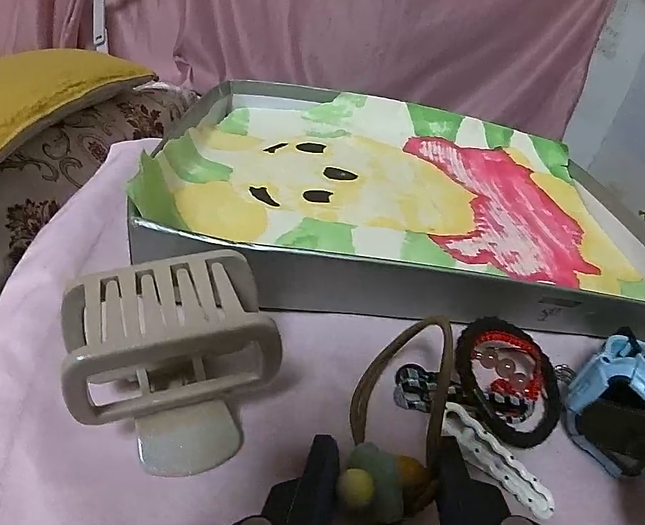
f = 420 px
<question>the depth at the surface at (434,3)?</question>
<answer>104.1 centimetres</answer>
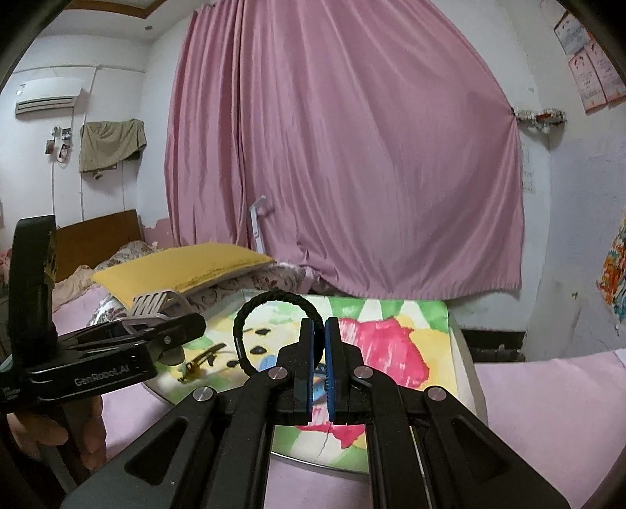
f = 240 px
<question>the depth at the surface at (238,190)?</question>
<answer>144.6 centimetres</answer>
